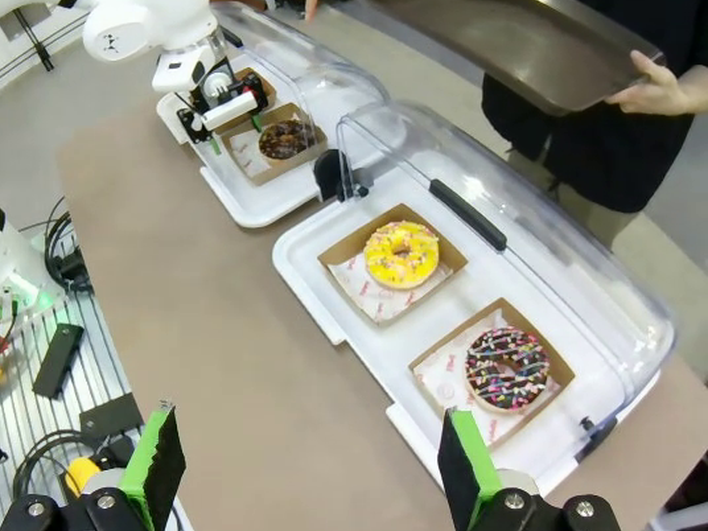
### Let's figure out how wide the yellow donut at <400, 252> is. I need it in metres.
The yellow donut at <400, 252>: about 0.091 metres.

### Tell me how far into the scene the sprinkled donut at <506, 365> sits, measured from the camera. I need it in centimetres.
Around 47.0 centimetres.

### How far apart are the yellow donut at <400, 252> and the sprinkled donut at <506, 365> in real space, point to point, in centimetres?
About 19.5 centimetres.

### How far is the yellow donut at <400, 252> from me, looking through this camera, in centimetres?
That's 58.8 centimetres.

